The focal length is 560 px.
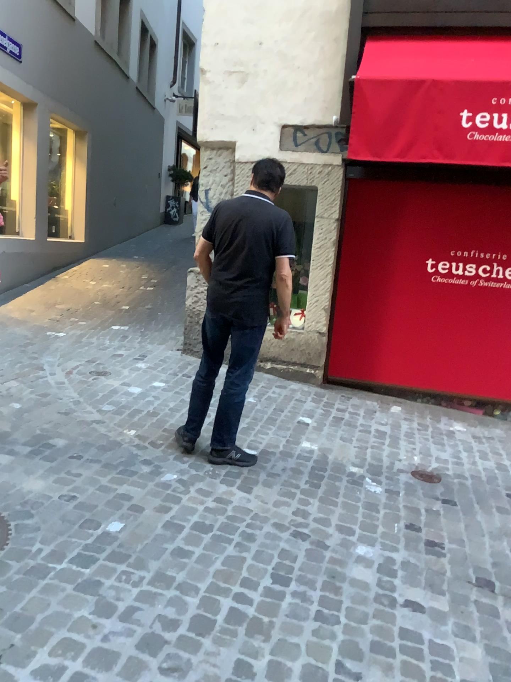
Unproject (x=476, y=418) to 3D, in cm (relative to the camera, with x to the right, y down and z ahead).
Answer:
(189, 72, 482)

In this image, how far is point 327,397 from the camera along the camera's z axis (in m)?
4.79

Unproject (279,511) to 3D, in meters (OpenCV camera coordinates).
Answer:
(0.12, 0.87, 2.77)

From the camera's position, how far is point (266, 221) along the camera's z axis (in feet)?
9.55

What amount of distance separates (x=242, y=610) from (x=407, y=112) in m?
3.38

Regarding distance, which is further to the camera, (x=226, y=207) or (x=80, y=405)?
(x=80, y=405)

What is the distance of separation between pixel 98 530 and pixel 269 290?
1444 millimetres

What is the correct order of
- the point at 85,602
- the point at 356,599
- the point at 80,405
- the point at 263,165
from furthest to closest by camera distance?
1. the point at 80,405
2. the point at 263,165
3. the point at 356,599
4. the point at 85,602

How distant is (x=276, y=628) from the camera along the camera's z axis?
1.90m

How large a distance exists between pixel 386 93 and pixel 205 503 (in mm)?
3020

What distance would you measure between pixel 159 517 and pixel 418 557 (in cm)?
117

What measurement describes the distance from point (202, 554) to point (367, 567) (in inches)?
27.7

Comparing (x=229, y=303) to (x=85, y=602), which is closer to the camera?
(x=85, y=602)

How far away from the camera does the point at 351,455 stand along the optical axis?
362 centimetres

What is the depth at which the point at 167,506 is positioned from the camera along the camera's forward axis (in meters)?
2.64

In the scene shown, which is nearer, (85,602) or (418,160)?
(85,602)

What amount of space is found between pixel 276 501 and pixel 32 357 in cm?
279

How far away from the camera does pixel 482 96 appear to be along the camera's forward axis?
3842 mm

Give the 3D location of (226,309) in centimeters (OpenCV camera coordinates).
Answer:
(-15, -13, 309)

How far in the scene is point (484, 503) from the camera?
3.18m

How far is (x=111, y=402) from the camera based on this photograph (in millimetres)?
3936

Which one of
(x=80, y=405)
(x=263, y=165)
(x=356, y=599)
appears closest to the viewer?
(x=356, y=599)

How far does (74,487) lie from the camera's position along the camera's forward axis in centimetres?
268
